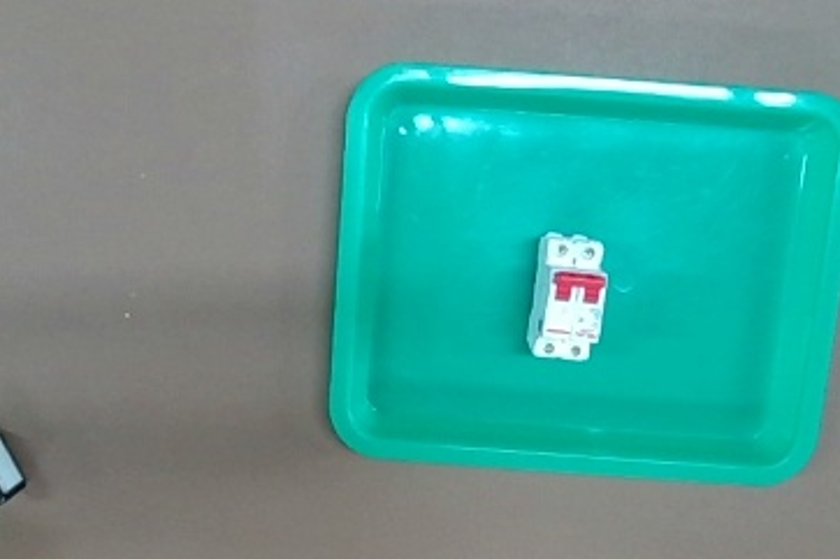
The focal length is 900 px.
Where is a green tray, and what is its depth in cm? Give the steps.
Pixel: (372, 411)
Edges: (580, 471), (607, 83)
Size in the image = sqrt((607 - 580)^2 + (471 - 83)^2) = 389 px
True size: about 25.9 cm
Distance from the camera = focal length * true size / size in the image = 900 * 25.9 / 389 = 59.9 cm
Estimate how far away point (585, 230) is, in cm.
61.1
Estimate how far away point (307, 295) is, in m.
0.62
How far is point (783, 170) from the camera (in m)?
0.60
